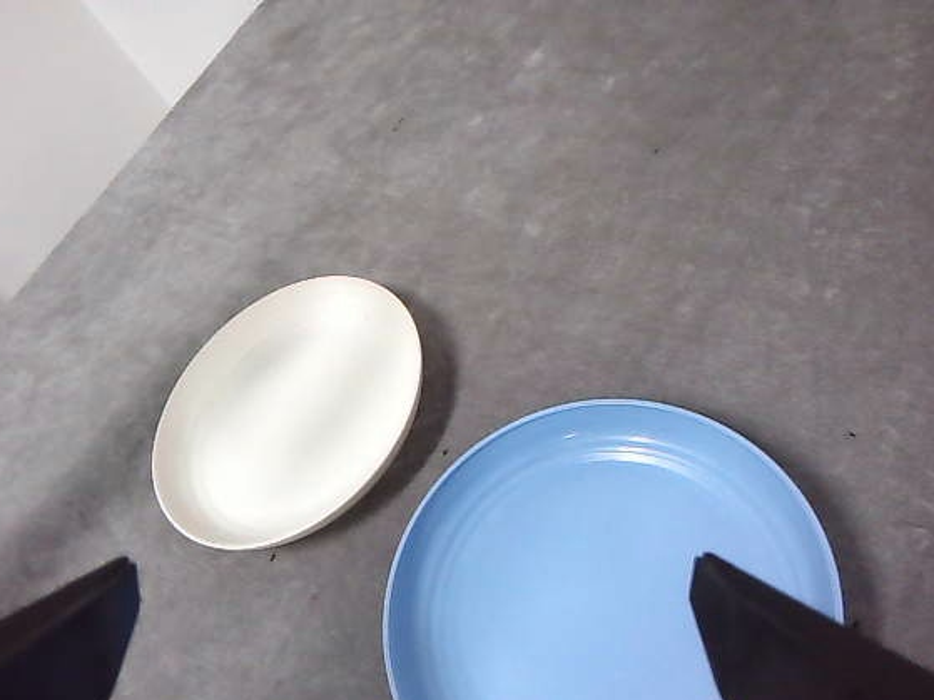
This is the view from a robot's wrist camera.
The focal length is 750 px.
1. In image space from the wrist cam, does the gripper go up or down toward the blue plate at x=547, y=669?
down
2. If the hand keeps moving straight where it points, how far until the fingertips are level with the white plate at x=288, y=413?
about 35.9 centimetres
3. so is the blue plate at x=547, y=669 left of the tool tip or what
no
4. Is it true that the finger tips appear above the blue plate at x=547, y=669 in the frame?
yes
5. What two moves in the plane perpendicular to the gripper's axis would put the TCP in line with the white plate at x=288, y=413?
8.4 centimetres left; 11.8 centimetres down
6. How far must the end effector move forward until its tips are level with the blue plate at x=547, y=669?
about 17.1 centimetres
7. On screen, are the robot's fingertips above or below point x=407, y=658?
above
